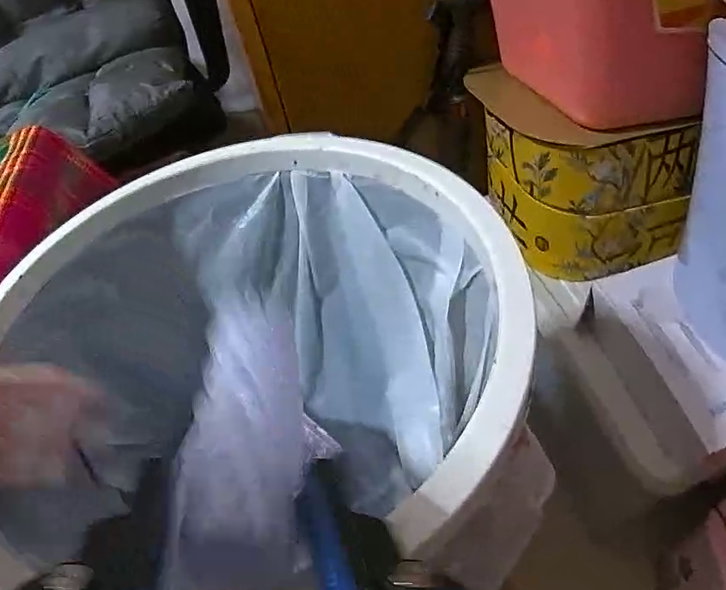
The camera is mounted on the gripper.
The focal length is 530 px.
What's the range from the camera to the spot at pixel (350, 96)?
A: 0.571 meters
B: 1.184 meters
C: 2.456 meters
Answer: A: 0.571 meters
What's the range from the camera to the spot at pixel (243, 467)?
A: 0.116 meters
B: 0.169 meters
Answer: A: 0.116 meters
What's the range from the camera to the spot at pixel (8, 450)?
A: 0.097 meters
B: 0.141 meters
C: 0.067 meters
Answer: B: 0.141 meters
What's the range from the camera to the spot at pixel (537, 266)?
A: 0.553 meters
B: 1.185 meters
Answer: A: 0.553 meters
